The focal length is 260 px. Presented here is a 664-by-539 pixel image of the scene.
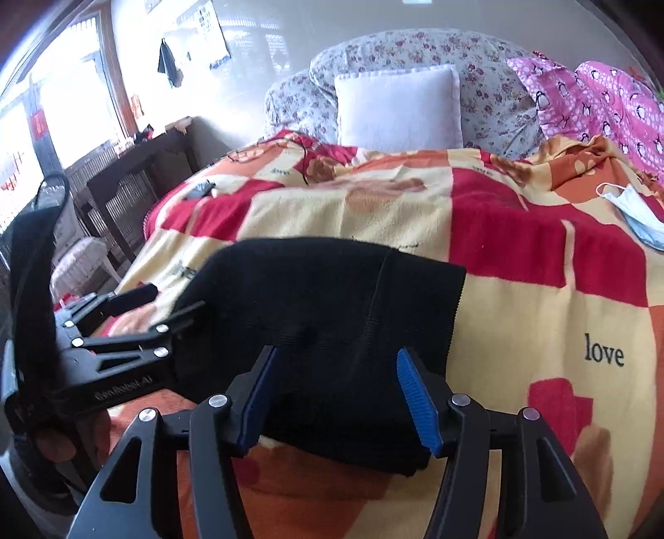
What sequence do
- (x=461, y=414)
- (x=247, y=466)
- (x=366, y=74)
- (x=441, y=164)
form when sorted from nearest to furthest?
(x=461, y=414)
(x=247, y=466)
(x=441, y=164)
(x=366, y=74)

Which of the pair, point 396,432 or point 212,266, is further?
point 212,266

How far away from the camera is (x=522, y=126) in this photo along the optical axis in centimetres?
50.4

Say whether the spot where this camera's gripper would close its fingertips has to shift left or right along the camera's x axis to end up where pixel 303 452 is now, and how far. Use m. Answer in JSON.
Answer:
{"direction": "left", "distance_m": 0.022}

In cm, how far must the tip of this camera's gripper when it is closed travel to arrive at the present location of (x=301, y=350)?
2.8

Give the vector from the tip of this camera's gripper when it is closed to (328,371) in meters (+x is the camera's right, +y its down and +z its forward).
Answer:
(-0.006, 0.011, 0.004)

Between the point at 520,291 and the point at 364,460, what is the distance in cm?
17.9

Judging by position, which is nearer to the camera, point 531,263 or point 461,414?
point 461,414

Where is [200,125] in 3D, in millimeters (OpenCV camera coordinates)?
(-970, -1131, 1358)

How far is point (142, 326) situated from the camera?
9.88 inches

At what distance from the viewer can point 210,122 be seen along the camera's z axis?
1.317 metres

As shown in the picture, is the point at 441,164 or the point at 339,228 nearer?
the point at 339,228

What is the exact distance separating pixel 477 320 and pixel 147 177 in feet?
9.128

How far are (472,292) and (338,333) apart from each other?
4.84 inches

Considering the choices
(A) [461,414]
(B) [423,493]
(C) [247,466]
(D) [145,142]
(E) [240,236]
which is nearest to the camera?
(A) [461,414]

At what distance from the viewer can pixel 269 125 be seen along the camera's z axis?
0.899 metres

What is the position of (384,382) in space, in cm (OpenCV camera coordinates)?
(2.4, 5.0, 12.2)

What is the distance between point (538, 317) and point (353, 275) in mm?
156

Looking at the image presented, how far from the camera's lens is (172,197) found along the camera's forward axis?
1.985 feet

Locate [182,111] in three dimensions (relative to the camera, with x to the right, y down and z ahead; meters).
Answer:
(-1.151, -1.289, 1.303)

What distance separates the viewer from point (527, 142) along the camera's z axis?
509 mm

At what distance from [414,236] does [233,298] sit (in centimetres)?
16.1

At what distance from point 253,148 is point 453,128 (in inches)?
26.03

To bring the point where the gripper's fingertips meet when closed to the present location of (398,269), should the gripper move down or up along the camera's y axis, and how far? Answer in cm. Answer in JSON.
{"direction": "up", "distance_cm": 4.6}

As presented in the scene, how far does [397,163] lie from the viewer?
0.464 m

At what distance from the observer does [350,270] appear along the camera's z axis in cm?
15.9

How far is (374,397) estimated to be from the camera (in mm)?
118
